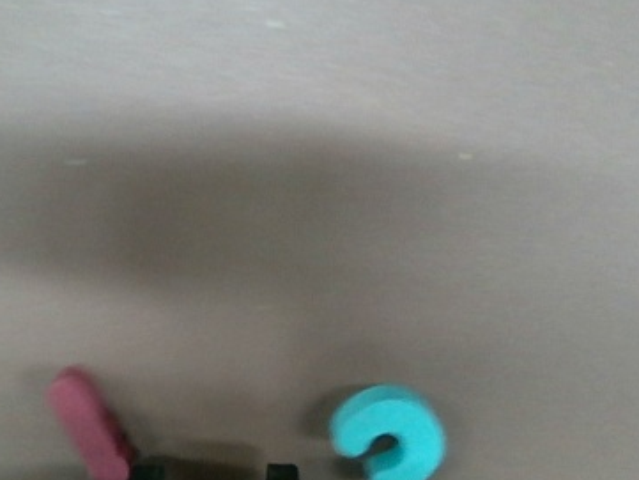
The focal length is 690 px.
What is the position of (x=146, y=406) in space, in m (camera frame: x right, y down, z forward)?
(-0.041, 0.039, 0.157)

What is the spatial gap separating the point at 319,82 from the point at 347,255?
39mm

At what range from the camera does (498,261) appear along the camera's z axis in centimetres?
16.1

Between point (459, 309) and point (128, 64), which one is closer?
point (128, 64)

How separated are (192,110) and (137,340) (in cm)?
5.3

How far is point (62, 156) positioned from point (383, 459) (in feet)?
0.34

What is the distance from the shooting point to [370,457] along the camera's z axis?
16.7cm

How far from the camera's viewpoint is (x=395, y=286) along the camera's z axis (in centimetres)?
15.9

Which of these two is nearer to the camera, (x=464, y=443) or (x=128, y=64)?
(x=128, y=64)

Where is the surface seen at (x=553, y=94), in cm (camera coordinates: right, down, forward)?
(5.1, -3.2, 15.5)

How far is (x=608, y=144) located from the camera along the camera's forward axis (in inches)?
6.26

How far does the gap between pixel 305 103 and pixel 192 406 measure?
0.07 meters

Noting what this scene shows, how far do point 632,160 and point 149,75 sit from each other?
109 millimetres

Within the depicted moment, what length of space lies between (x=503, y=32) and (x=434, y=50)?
0.60 inches

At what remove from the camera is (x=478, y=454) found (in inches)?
6.74

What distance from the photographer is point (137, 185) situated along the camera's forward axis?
14.6 centimetres

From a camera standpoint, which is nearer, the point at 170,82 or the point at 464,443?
the point at 170,82

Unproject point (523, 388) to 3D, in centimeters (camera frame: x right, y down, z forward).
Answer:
(4.8, 3.6, 16.9)

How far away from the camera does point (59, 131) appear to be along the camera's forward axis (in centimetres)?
14.1

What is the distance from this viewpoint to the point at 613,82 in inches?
6.15

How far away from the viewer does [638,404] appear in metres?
0.17
